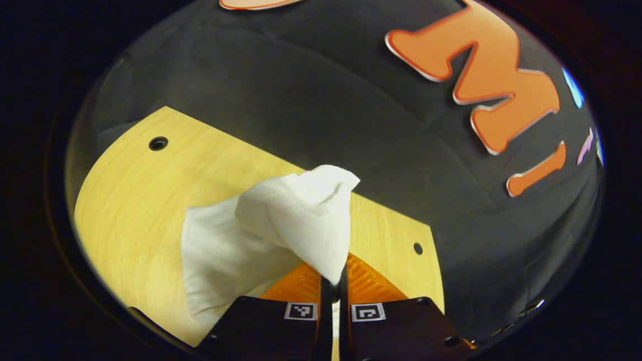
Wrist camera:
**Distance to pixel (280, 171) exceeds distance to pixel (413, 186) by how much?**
roughly 2.5 inches

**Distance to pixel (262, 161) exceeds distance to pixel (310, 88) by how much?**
roughly 6.9 inches

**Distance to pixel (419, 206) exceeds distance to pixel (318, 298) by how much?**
roughly 14.6 inches

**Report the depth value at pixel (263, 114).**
roughly 13.5 inches

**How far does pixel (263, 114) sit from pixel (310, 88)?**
roughly 4.9 inches

